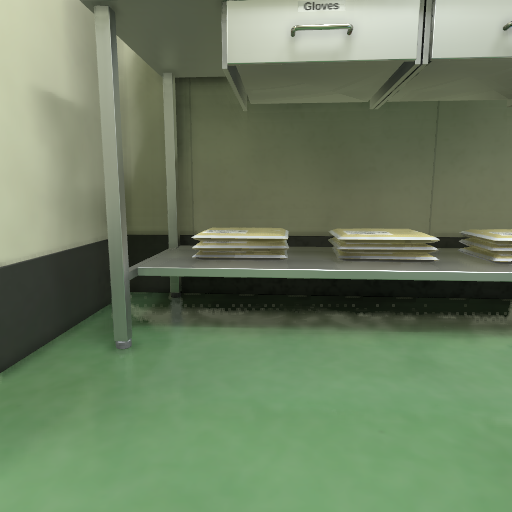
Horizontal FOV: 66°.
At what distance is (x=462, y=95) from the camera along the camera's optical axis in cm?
117.5

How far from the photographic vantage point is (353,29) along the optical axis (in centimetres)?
83.4

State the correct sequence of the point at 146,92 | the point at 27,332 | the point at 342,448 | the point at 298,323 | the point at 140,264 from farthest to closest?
1. the point at 146,92
2. the point at 298,323
3. the point at 140,264
4. the point at 27,332
5. the point at 342,448

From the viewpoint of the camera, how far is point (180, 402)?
75.2cm

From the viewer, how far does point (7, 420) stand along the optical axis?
27.27 inches

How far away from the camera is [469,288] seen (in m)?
1.482

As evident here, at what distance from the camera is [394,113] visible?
1410mm

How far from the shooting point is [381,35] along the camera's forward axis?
0.832 meters

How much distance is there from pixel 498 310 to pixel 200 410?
112.4 cm

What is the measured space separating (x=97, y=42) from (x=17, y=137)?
29.3 centimetres

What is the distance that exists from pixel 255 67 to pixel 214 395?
736mm

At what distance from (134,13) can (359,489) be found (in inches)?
41.67

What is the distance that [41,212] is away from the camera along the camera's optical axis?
1024 mm

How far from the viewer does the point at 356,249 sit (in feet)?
3.602

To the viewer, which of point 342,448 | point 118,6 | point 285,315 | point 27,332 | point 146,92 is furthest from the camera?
point 146,92

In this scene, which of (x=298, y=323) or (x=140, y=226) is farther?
(x=140, y=226)

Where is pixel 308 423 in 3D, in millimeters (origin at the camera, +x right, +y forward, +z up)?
(92, 684, -293)

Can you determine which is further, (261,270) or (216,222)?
(216,222)

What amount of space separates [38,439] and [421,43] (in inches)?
41.83

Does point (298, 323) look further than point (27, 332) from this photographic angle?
Yes

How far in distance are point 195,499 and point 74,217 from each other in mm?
930

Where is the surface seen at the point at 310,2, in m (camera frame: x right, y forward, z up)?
(0.116, 0.831, 0.540)

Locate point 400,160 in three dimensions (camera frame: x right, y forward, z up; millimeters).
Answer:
(531, 1434, 351)
